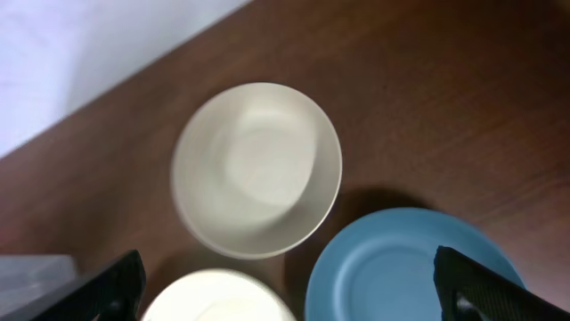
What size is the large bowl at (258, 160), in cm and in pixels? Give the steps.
Actual size ≈ 20.5 cm
Opposite edges: (256, 83), (256, 258)
Size in the image = 258 − 83 = 175 px
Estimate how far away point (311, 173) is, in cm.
36.7
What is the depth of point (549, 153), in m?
0.31
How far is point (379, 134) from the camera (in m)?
0.36
